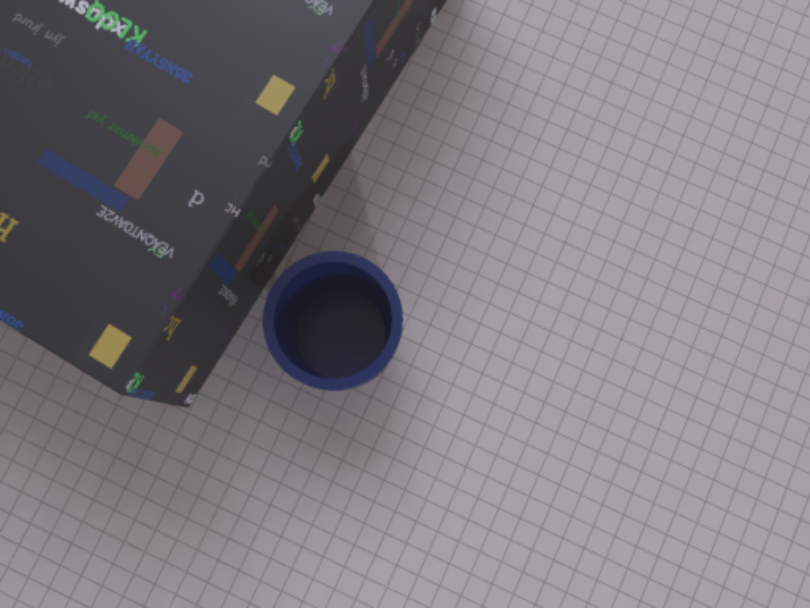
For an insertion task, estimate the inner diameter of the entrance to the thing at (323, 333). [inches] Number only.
1.7
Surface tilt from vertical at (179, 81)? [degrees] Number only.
90
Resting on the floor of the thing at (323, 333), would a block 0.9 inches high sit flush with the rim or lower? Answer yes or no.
Yes.
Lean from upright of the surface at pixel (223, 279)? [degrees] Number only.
0
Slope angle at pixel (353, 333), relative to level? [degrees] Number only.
0
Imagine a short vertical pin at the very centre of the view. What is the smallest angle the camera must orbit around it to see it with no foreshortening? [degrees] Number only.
81
